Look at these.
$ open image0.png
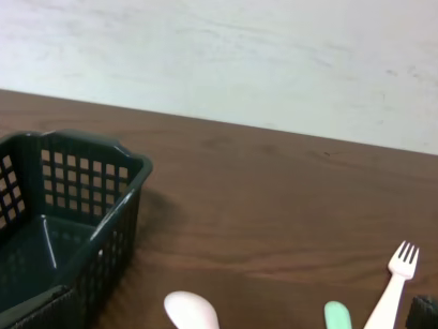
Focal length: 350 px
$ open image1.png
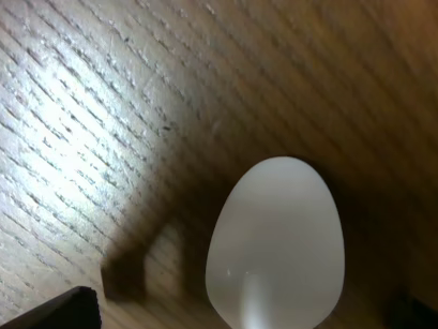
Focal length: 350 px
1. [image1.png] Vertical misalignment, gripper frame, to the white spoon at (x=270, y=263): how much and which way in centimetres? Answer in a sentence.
That's 2 centimetres up, gripper frame.
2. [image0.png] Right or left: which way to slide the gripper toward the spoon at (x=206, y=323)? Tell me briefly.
left
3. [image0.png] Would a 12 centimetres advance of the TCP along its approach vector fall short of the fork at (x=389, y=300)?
Yes
